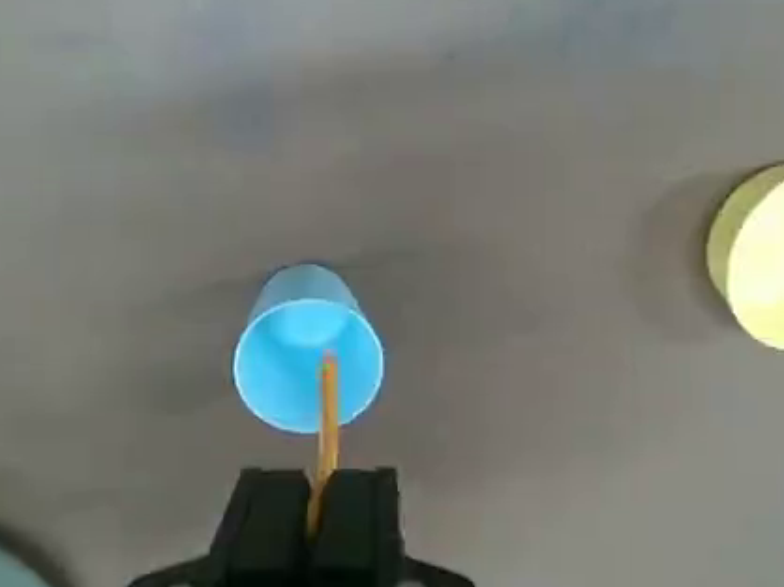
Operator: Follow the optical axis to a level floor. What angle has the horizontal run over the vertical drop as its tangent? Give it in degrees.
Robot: 23
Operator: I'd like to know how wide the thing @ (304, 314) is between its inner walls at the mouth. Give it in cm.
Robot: 7.0
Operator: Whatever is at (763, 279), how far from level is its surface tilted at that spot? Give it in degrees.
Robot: 13
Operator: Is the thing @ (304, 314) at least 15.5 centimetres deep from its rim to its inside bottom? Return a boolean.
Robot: false
